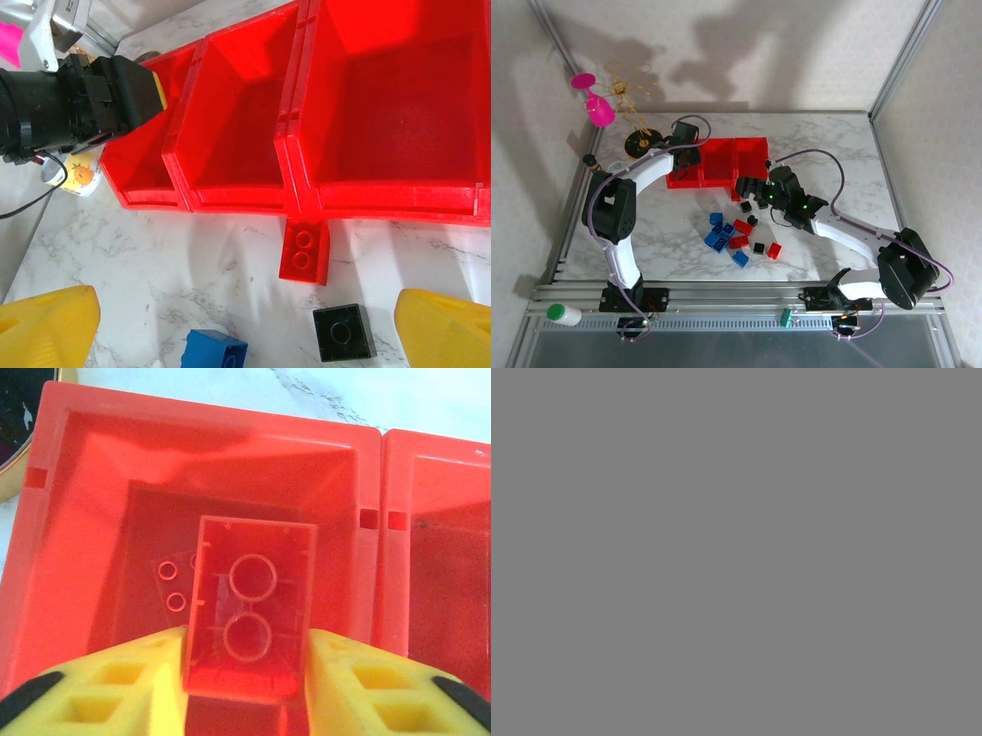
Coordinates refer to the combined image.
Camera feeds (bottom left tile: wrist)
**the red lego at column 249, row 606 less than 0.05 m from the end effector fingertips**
yes

